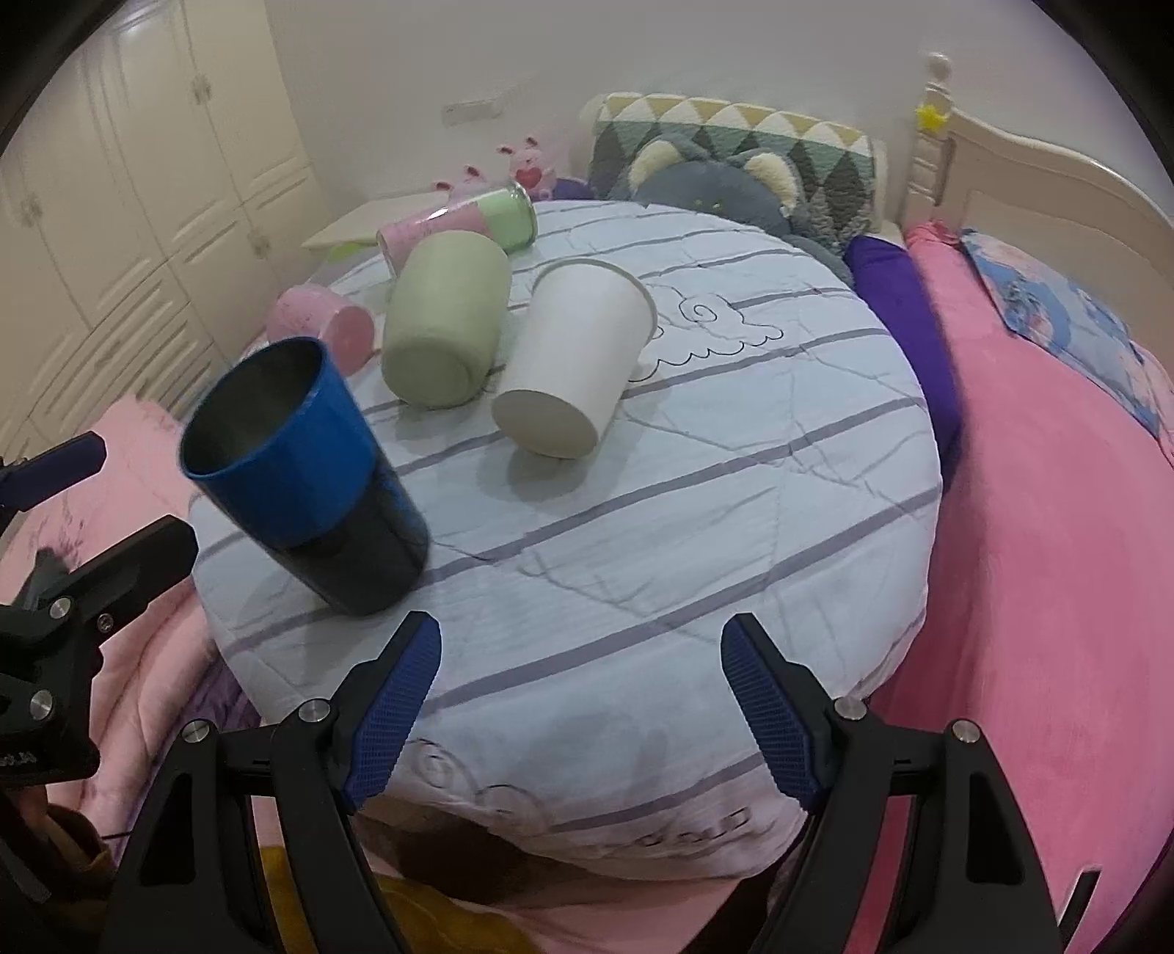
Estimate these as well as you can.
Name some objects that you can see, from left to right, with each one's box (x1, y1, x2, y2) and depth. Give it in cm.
blue and black cup: [179, 338, 429, 616]; 10.6 cm
pink cup: [266, 283, 375, 376]; 26.9 cm
pink and green can: [377, 180, 538, 275]; 33.0 cm
light green cup: [382, 231, 511, 408]; 22.4 cm
pink bunny figurine: [434, 165, 488, 200]; 63.9 cm
white paper cup: [492, 258, 657, 459]; 20.0 cm
pink bunny figurine: [497, 136, 557, 200]; 77.4 cm
purple cushion: [551, 178, 596, 200]; 85.3 cm
gray plush toy: [613, 136, 853, 287]; 68.3 cm
purple cushion: [844, 236, 962, 487]; 58.8 cm

